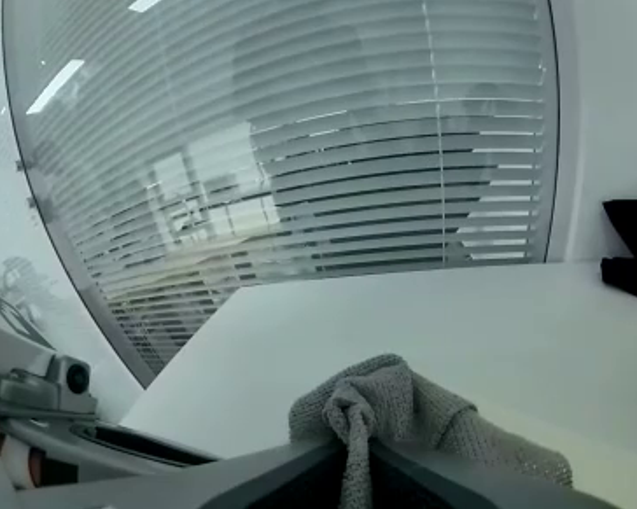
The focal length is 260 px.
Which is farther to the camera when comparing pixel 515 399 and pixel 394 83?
pixel 394 83

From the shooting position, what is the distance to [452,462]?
6.2 cm

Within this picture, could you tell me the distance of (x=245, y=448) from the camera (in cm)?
16.8

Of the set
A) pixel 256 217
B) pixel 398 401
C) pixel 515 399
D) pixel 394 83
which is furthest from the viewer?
pixel 256 217

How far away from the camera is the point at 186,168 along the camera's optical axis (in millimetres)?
444

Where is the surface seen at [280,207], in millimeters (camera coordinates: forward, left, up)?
(430, 60, 75)

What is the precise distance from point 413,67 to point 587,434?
1.390 feet

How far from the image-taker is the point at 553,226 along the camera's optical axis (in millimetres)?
288

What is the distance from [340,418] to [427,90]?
38.4cm

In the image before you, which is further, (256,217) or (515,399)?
(256,217)

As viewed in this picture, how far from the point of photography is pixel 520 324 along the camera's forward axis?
0.692 ft

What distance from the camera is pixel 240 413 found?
0.20 m

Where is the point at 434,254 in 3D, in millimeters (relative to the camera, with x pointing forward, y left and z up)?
(391, -181, 4)

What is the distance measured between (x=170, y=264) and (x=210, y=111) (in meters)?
0.32

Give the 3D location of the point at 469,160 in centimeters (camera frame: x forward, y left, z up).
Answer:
(33.1, -20.3, 13.9)

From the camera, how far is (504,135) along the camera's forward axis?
11.92 inches

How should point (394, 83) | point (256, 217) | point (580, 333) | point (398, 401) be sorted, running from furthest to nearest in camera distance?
point (256, 217)
point (394, 83)
point (580, 333)
point (398, 401)

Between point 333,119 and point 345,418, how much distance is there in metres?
0.37

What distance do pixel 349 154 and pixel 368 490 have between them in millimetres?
380

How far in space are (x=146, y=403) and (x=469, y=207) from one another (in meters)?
0.49

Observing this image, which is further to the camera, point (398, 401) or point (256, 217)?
point (256, 217)

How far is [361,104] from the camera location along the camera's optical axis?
1.128ft

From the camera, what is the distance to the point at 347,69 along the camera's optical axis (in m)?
0.33
